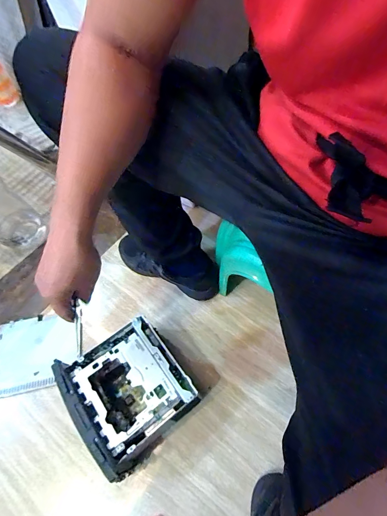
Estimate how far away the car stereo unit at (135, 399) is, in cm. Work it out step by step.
Edge pixels: (54, 361), (124, 478)
Real size ≈ 24.9 cm
Apparent size = √((124 − 54)² + (478 − 361)²) = 136 px
Focal length ≈ 300 px
Depth = focal length × real size / apparent size = 300 × 24.9 / 136 = 54.9 cm
